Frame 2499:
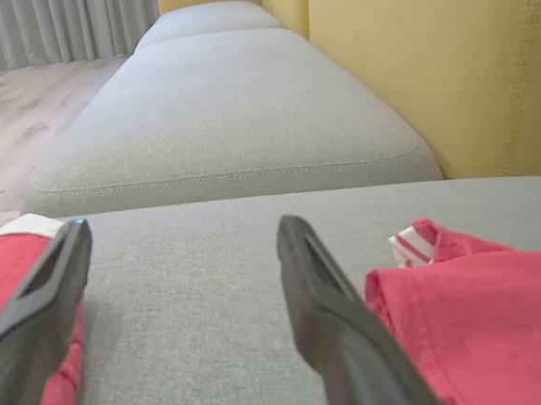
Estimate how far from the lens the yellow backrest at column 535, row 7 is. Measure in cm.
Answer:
50.4
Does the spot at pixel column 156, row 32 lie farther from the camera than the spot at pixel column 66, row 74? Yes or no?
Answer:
No
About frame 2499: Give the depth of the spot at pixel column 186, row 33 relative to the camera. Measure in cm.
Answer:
156.7
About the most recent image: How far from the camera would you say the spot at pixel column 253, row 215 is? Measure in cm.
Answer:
39.4
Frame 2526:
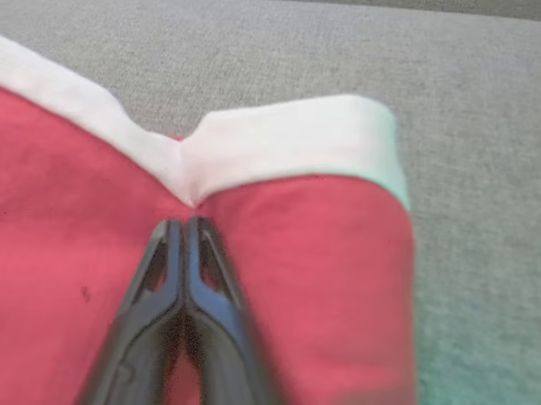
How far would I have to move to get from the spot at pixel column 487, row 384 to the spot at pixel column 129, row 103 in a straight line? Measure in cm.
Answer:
12.5
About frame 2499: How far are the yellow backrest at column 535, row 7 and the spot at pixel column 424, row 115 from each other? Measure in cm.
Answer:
21.1
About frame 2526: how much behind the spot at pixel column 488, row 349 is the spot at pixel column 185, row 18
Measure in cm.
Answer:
10.4
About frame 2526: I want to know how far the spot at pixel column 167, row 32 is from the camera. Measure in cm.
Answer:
19.4
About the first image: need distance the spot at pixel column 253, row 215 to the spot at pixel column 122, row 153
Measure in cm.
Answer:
28.8
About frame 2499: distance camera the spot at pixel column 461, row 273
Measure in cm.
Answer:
25.1
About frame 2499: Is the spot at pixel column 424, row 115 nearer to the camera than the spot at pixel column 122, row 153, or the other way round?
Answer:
spot at pixel column 122, row 153
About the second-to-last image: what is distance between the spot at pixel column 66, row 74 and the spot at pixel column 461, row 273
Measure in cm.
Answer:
316.0
